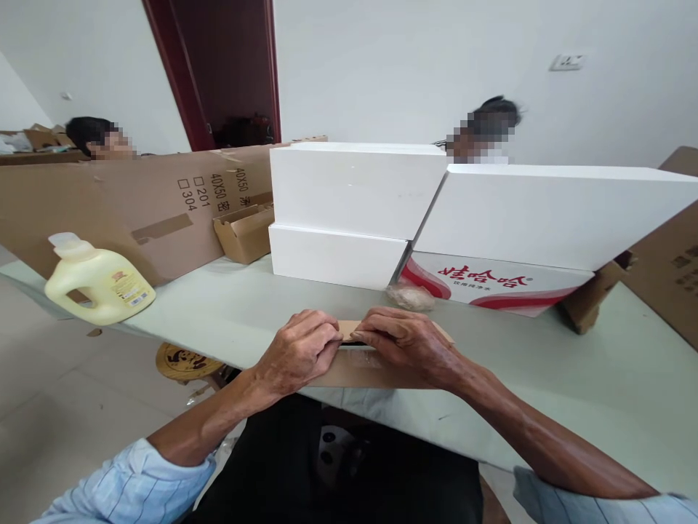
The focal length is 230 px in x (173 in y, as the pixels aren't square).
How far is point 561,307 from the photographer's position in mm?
714

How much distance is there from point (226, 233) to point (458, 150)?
1264mm

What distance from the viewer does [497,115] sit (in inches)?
43.56

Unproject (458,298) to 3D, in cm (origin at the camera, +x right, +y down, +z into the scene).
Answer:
(28.8, 13.1, 70.0)

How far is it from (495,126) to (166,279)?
1.50 meters

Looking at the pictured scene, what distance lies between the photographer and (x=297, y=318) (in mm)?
283

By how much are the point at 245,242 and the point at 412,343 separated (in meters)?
0.61

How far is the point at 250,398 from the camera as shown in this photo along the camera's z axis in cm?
23.1

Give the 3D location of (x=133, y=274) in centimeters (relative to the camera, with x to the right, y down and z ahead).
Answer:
(-51.5, 3.9, 45.6)

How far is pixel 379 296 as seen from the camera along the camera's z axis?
2.213ft

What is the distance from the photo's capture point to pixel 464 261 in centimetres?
60.4

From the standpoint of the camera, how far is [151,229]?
0.49m

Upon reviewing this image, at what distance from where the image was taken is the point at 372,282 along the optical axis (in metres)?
0.67

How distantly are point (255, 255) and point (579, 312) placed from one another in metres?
0.86

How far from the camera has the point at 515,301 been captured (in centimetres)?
66.5

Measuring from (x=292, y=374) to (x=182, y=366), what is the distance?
2.156 feet

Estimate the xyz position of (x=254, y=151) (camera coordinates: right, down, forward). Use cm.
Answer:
(-28.0, -43.4, 64.0)

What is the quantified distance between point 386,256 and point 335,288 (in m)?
0.20
